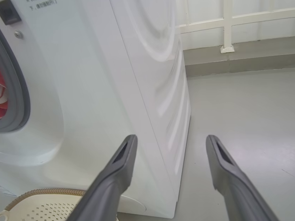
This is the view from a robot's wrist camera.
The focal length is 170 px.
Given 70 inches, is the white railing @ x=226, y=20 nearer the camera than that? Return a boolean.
True
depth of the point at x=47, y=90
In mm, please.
241 millimeters.
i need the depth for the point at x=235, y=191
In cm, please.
6.6 centimeters.
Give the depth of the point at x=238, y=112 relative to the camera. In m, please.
0.626 meters.
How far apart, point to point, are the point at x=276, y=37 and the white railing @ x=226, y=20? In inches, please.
14.2 inches.
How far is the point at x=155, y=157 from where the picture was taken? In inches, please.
11.4 inches.
